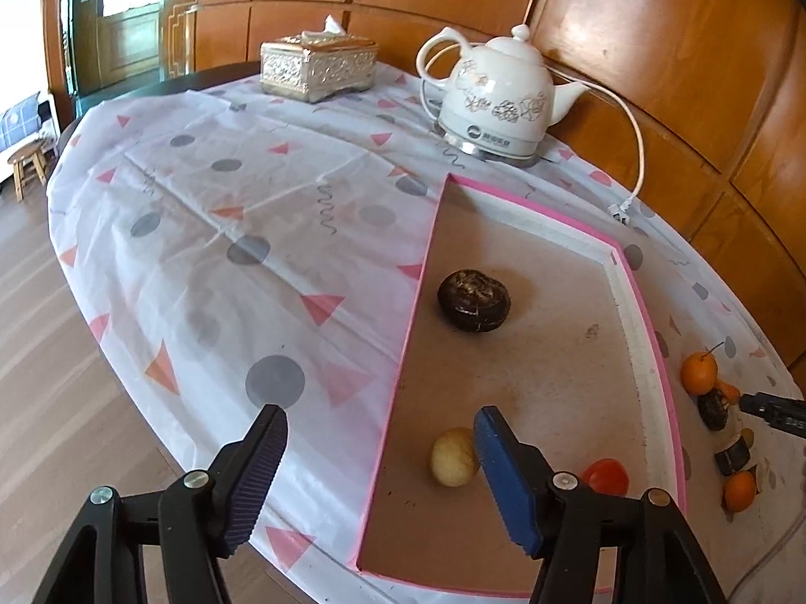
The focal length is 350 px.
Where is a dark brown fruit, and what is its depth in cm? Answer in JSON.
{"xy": [474, 300], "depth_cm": 19.8}
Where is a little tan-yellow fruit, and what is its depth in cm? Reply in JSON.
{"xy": [452, 458], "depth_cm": 13.6}
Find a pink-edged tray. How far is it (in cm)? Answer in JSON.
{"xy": [571, 369], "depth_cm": 20.6}
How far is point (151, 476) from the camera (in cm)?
15.6
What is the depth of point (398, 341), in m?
0.199
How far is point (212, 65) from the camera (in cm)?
86.7
